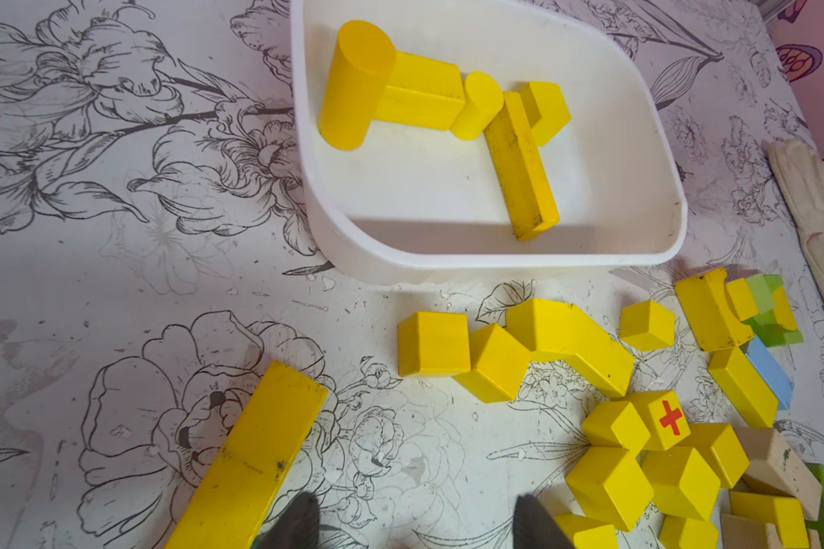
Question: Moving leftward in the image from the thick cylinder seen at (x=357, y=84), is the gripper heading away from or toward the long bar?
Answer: Away from

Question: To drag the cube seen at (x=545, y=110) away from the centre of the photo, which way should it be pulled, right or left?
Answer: Right

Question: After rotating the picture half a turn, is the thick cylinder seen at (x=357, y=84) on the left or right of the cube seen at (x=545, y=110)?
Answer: Right

